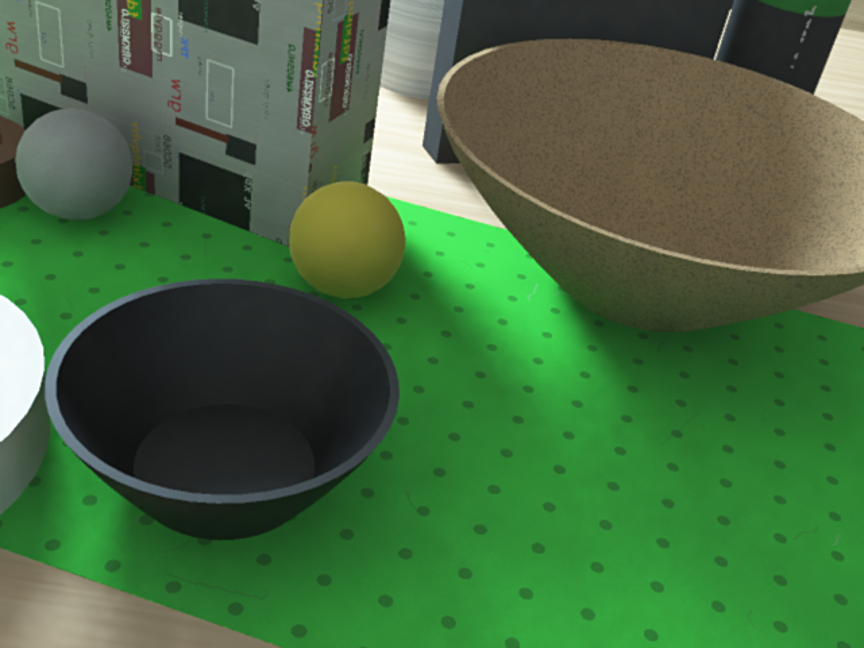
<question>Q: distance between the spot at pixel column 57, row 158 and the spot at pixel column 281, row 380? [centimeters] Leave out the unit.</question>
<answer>12.8</answer>
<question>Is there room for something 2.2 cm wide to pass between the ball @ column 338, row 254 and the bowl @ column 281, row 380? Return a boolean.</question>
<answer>True</answer>
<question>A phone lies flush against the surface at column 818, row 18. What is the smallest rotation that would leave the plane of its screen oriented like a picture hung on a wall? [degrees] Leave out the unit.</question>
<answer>0</answer>
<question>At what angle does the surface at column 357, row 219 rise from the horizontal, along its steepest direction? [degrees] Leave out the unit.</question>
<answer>38</answer>
